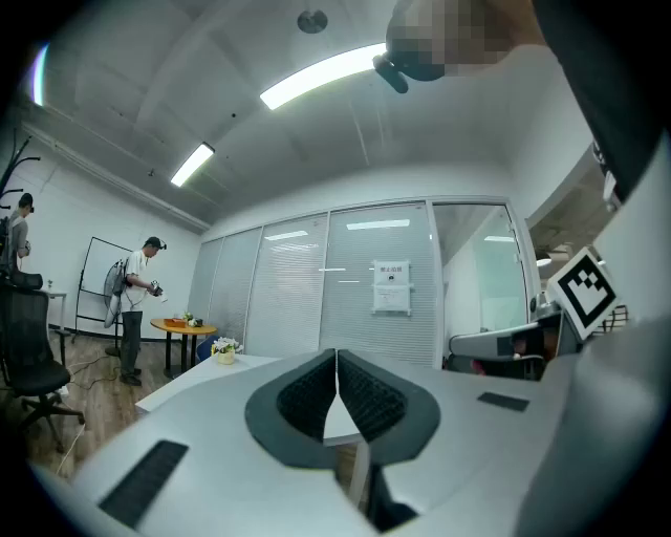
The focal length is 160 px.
Question: How far is the spot at (388,208) away from the spot at (431,245), in feet?
Answer: My estimate is 2.0 feet.

Question: Identify whichever of the spot at (240,244) and the spot at (388,208) lies farther from the camera.
Answer: The spot at (240,244) is farther.

Question: Can you measure the spot at (462,251) to the spot at (345,221), in feet?
Answer: ~4.3 feet

Question: For this image, determine the depth of the spot at (431,245). In feet, please.
Answer: Roughly 4.5 feet.

Question: Can you measure the spot at (293,191) to the spot at (240,244), in feet?
Answer: Around 4.2 feet, point to point.

Question: In terms of distance to the camera, which is greater: the spot at (345,221) or the spot at (293,191)?
Answer: The spot at (293,191), by depth.

